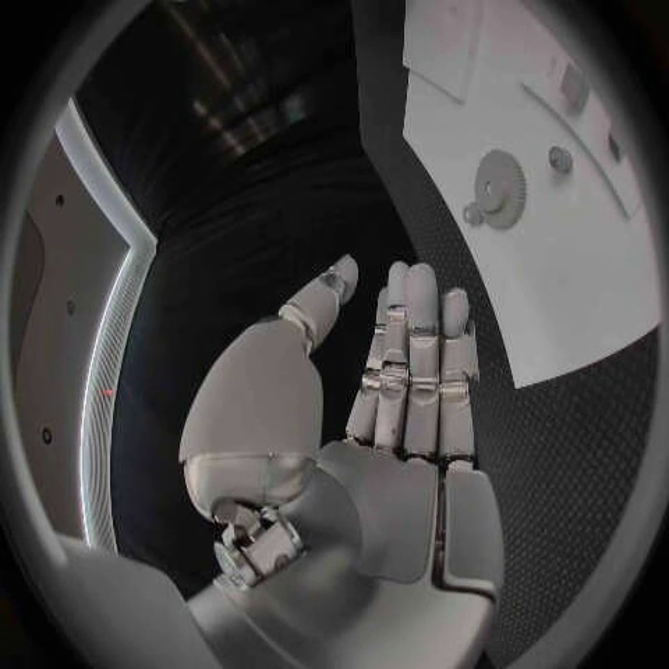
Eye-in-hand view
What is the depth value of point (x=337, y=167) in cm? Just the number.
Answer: 125.6
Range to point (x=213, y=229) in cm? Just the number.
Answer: 120.4
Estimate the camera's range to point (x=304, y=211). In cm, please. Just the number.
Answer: 112.5
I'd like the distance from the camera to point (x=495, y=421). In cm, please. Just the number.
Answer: 19.1
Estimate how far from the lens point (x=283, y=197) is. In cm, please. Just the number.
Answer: 119.9
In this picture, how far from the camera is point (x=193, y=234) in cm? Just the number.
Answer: 122.9
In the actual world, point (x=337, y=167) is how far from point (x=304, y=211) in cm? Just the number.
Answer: 46.5
